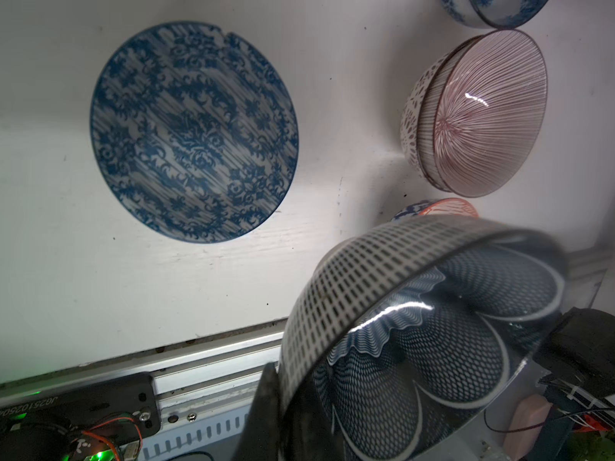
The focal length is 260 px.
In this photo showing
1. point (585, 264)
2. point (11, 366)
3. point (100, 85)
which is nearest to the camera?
point (100, 85)

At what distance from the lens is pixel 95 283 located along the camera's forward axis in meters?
0.20

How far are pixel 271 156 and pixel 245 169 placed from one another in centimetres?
2.6

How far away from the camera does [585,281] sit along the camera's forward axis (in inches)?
21.93

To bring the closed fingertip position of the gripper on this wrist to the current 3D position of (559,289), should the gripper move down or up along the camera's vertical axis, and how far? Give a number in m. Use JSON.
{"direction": "up", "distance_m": 0.029}

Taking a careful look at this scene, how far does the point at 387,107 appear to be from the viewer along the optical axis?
25.3 cm

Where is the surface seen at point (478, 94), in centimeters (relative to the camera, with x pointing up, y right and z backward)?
(11.4, 15.2, -24.3)

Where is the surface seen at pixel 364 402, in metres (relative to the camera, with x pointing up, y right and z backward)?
(-0.078, 0.027, -0.128)

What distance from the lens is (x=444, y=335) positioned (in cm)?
13.6

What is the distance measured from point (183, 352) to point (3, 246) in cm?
16.2

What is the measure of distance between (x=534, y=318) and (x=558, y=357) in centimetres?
32.2

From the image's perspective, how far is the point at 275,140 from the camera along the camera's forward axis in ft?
0.61

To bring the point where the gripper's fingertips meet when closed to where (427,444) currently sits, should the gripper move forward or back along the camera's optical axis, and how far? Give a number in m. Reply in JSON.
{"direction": "forward", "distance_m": 0.031}

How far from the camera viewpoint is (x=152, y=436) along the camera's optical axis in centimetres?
26.1

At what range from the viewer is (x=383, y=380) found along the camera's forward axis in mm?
135

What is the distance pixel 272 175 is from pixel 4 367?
0.26m

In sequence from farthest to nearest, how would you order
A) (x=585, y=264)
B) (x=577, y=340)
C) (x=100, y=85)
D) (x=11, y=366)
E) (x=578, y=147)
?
(x=585, y=264) > (x=578, y=147) > (x=577, y=340) > (x=11, y=366) > (x=100, y=85)

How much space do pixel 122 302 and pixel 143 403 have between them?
4.00 inches

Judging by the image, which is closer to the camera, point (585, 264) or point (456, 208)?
point (456, 208)

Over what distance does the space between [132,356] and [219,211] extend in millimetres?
163

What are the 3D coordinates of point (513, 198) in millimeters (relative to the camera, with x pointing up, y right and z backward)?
(42, 281, -377)

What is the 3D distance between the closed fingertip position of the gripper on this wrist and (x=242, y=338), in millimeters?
198

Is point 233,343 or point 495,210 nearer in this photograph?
point 233,343

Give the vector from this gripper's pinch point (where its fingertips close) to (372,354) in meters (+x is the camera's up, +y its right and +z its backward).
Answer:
(-0.011, 0.041, -0.044)

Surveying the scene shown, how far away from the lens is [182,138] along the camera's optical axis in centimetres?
18.4

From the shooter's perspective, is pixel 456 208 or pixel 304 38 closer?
pixel 304 38

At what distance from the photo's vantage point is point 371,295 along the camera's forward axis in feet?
0.22
